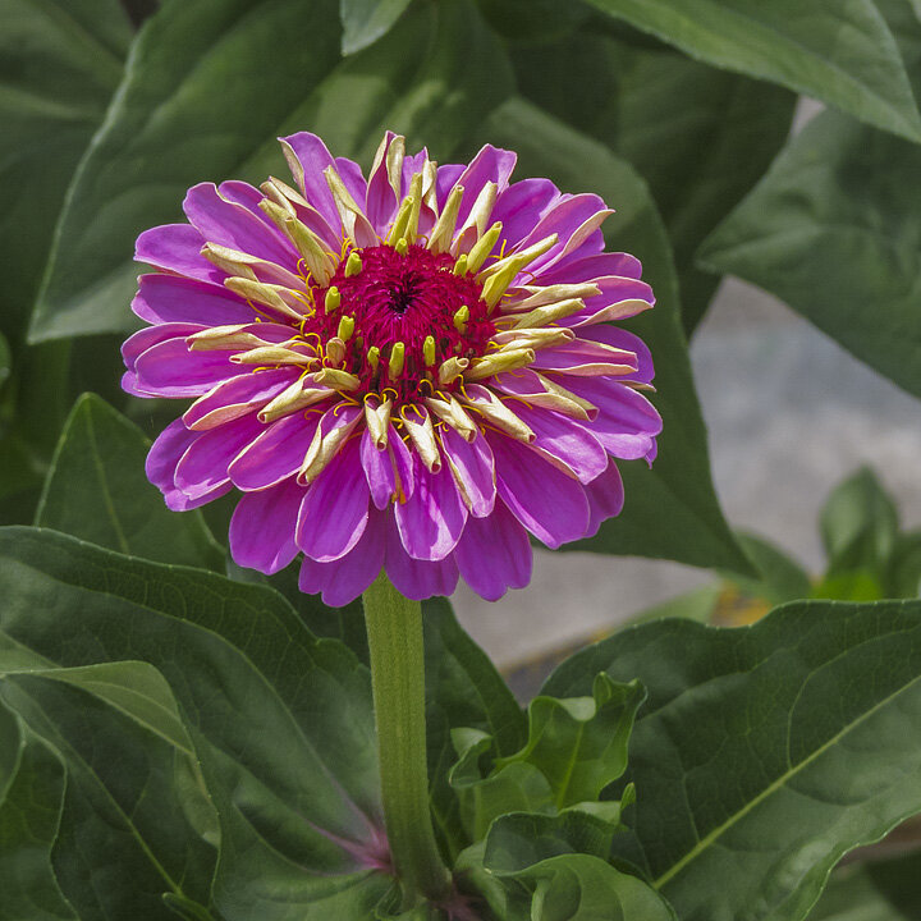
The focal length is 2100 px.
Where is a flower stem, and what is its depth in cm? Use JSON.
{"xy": [403, 734], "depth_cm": 27.2}
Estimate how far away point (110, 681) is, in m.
0.273
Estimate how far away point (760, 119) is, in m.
0.430
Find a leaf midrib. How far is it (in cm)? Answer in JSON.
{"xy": [810, 757], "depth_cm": 30.5}
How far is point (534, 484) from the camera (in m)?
0.255
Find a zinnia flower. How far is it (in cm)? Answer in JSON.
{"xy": [395, 367], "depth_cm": 25.5}
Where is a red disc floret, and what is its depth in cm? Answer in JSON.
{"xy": [402, 317], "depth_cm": 25.7}
